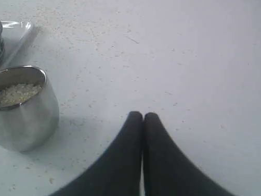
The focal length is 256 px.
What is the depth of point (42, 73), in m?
0.302
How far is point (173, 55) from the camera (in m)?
0.472
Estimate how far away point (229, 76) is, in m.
0.420
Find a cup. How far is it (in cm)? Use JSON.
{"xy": [21, 108], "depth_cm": 26.4}
